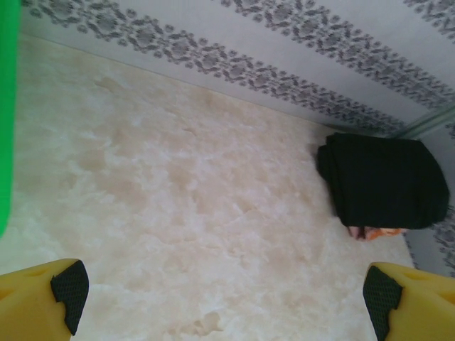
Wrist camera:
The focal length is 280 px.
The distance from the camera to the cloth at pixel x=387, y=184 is 0.605 metres.
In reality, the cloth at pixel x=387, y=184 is 0.278 metres wide.
